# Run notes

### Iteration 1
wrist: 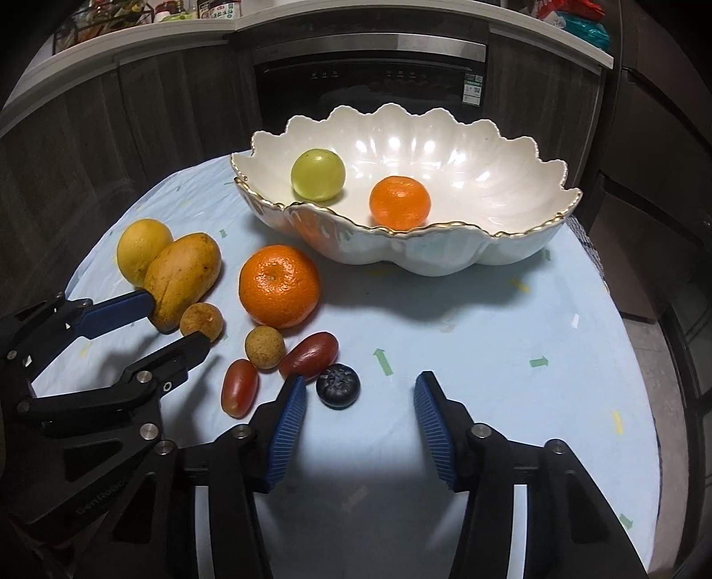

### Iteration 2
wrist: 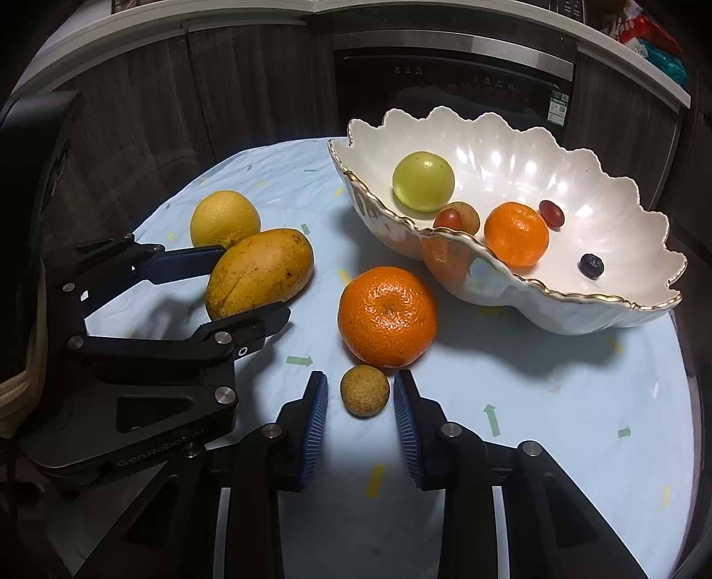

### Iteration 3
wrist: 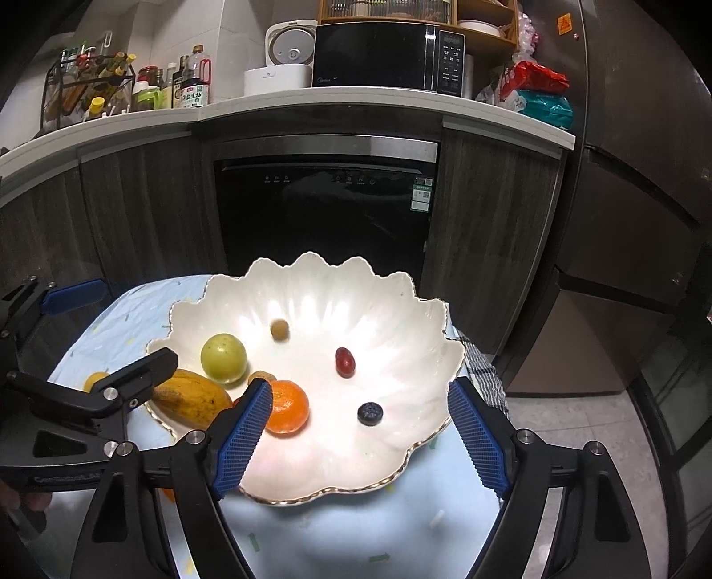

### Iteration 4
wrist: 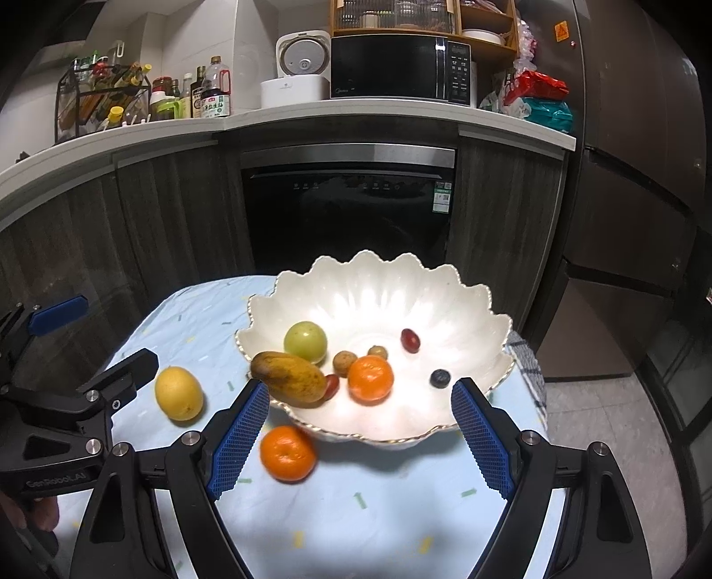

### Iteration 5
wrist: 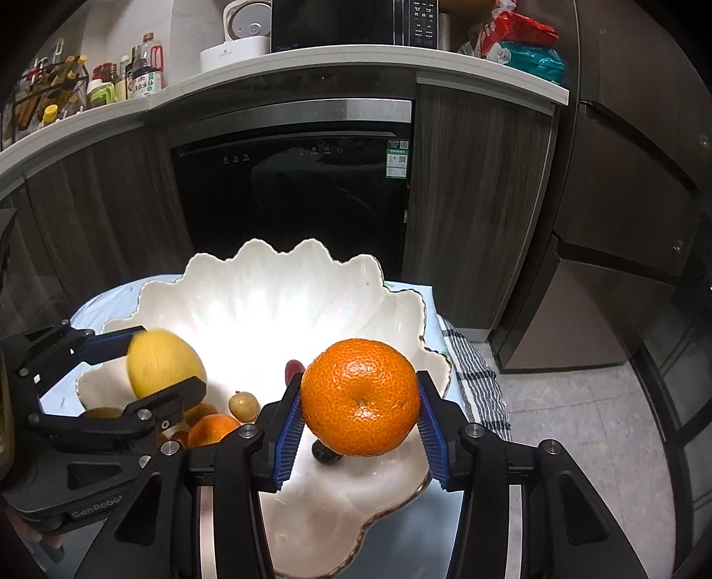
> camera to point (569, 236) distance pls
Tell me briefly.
About 47.1 centimetres from the camera.
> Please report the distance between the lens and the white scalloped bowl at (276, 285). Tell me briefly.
Looks like 26.4 centimetres.
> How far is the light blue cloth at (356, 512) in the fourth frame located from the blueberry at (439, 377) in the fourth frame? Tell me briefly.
~15.6 centimetres
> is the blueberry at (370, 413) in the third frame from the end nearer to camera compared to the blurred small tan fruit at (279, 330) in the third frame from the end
yes
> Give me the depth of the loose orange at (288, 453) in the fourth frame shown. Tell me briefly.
I'd estimate 18.5 centimetres.
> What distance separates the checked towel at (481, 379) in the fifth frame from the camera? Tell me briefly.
Maybe 22.1 centimetres.
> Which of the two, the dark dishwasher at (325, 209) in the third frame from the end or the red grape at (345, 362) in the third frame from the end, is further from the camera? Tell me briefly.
That's the dark dishwasher.
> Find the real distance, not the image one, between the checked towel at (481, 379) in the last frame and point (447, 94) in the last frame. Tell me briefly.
Close to 51.9 centimetres.
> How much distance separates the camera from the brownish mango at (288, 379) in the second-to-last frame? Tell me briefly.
That's 20.9 centimetres.
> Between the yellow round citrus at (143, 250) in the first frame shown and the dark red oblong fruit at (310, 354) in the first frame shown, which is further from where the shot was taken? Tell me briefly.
The yellow round citrus is farther.
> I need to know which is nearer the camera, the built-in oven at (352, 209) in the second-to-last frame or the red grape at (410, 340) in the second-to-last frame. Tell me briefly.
It looks like the red grape is nearer.
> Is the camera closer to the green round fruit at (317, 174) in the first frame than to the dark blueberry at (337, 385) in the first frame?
no
